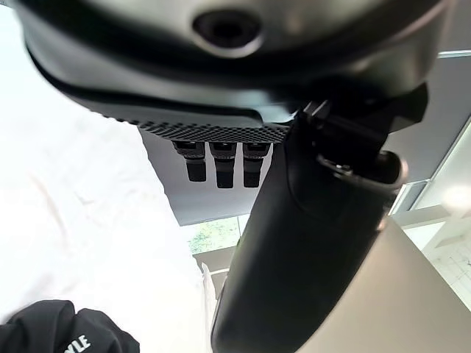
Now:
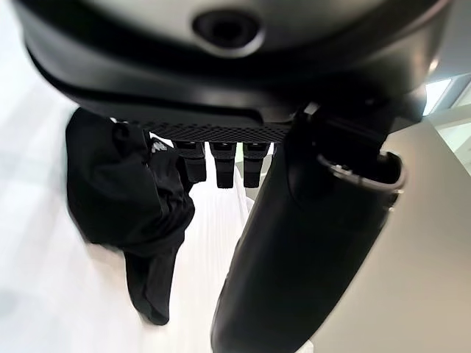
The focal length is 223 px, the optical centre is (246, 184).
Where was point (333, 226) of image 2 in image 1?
on the gripper
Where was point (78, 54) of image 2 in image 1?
on the gripper
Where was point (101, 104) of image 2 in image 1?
on the gripper
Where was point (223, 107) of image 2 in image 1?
on the gripper
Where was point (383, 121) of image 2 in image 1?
on the gripper
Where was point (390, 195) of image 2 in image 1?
on the gripper
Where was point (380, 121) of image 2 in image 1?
on the gripper
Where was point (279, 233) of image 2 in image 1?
on the gripper
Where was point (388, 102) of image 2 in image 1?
on the gripper
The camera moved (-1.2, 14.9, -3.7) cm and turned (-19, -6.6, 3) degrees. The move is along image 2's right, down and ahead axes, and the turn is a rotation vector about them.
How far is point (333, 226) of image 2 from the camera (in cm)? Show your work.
In image 1: it moves with the camera, so can't triangulate
Estimated depth ≈ 6.4 cm
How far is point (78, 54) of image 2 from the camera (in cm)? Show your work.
In image 1: it moves with the camera, so can't triangulate
Estimated depth ≈ 4.8 cm
